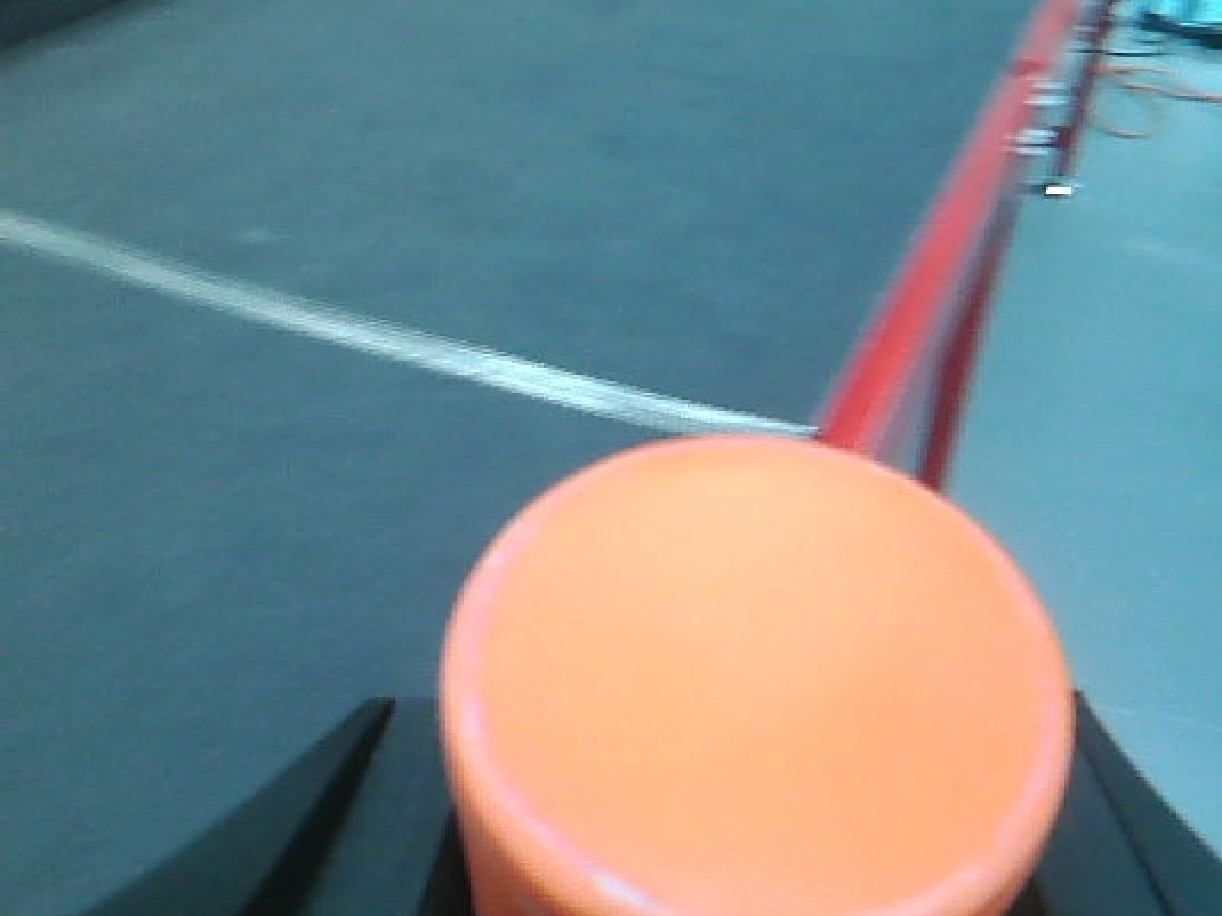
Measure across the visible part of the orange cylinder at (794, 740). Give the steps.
Physical size ≈ 4.7 cm
Edges: (444, 740), (1072, 740)
Size in pixels = 1072 - 444 = 628 px
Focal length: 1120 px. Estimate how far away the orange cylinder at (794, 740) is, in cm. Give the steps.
Distance from the camera = focal length × physical size / size in pixels = 1120 × 4.7 / 628 = 8.4 cm
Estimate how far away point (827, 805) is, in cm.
8.0
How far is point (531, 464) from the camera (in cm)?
64.8
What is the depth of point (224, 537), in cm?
59.7
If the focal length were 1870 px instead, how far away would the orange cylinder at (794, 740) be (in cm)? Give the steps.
Distance from the camera = focal length × physical size / size in pixels = 1870 × 4.7 / 628 = 14.0 cm
